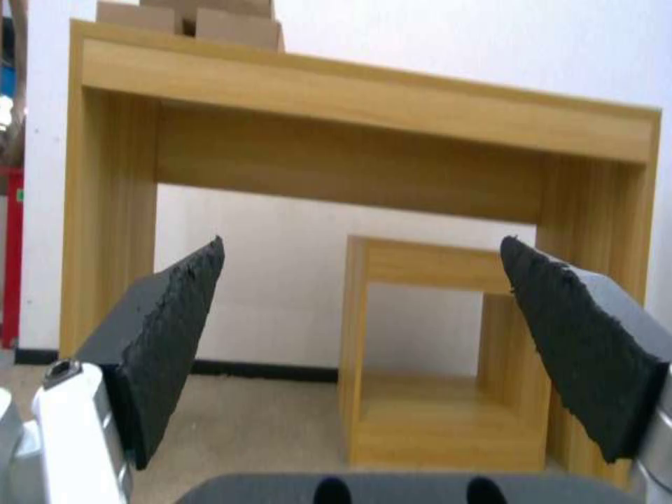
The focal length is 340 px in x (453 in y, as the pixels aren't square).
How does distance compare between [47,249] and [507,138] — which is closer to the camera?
[507,138]

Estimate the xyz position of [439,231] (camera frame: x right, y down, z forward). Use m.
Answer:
(0.444, -0.066, 1.465)

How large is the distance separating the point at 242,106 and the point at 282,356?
0.852 metres

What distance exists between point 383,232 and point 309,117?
29.02 inches

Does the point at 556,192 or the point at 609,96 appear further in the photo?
the point at 609,96

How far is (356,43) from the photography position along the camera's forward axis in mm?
1370

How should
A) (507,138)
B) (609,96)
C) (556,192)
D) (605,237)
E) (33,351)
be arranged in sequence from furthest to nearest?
(609,96)
(33,351)
(556,192)
(605,237)
(507,138)

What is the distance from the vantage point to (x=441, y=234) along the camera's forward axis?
1464 millimetres

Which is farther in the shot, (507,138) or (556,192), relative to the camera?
(556,192)

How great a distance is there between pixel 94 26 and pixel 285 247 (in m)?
0.817

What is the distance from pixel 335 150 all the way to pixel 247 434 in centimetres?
70.8

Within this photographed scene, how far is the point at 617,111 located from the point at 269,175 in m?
0.950

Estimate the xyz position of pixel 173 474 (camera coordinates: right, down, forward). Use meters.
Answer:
(-0.402, 0.413, 0.828)

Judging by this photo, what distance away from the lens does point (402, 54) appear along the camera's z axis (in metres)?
1.390

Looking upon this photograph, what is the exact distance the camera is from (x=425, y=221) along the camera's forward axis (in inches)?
57.27

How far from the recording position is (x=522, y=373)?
1.079 m

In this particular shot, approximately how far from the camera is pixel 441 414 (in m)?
1.041

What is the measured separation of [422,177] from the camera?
3.683 ft

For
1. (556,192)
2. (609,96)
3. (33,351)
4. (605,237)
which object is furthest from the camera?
(609,96)

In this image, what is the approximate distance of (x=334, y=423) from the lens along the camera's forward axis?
44.05 inches

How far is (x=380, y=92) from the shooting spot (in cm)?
78.2

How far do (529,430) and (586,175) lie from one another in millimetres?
597

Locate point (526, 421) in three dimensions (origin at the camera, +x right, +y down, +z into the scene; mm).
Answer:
(588, 395, 1042)
